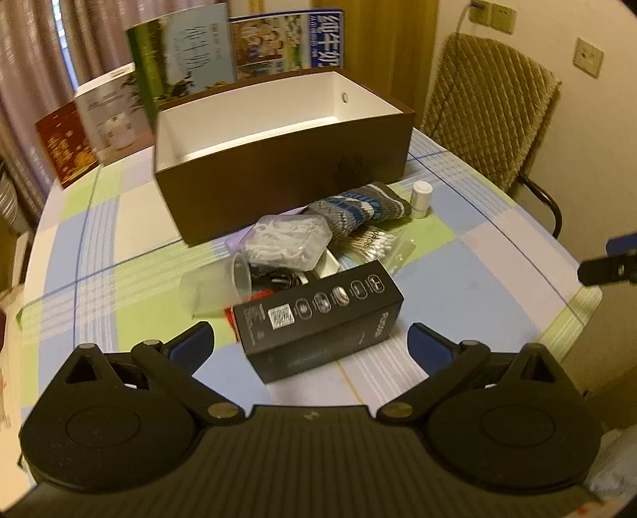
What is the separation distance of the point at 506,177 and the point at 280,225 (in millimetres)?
800

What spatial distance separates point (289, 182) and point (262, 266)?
11.9 cm

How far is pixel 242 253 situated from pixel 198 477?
0.278 meters

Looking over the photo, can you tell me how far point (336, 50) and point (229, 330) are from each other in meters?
0.683

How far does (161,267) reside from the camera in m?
0.351

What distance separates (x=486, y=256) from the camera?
34.2 cm

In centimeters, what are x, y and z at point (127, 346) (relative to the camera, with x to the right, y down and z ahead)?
(-20.6, 10.6, 27.7)

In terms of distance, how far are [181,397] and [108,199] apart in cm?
52.8

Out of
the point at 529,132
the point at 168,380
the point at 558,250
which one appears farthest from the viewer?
the point at 529,132

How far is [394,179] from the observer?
441mm

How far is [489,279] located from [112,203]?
599 millimetres

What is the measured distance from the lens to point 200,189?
318 mm

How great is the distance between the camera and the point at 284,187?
0.367m

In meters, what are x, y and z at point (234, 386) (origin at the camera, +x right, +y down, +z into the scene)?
(-0.071, 0.125, 0.251)

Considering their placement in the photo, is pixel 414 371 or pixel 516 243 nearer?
pixel 414 371

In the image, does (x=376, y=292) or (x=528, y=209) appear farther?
(x=528, y=209)

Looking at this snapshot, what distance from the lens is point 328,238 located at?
308 millimetres

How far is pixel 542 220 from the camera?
2.521 ft

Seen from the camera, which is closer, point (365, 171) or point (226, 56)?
point (365, 171)

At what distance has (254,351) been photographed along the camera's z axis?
0.644ft

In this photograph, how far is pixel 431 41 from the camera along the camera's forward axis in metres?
0.818

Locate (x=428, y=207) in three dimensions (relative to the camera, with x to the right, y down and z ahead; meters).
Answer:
(0.172, -0.067, 0.406)

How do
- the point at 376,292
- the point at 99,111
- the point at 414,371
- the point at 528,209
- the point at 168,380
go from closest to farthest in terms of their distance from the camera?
the point at 168,380, the point at 376,292, the point at 414,371, the point at 99,111, the point at 528,209
